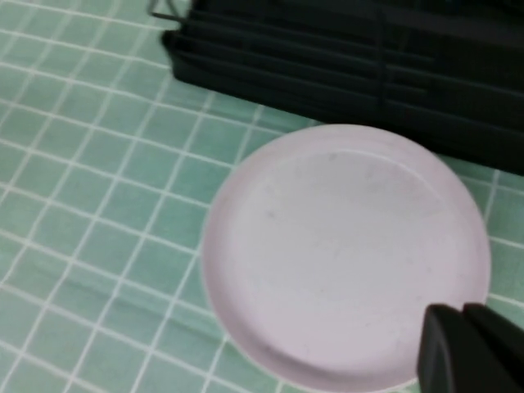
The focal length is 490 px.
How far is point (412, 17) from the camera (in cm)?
28.1
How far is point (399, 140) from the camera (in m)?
0.37
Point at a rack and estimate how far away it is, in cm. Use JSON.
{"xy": [327, 74], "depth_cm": 41.8}
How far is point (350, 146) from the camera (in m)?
0.38
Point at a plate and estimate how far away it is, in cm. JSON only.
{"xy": [344, 255], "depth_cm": 36.2}
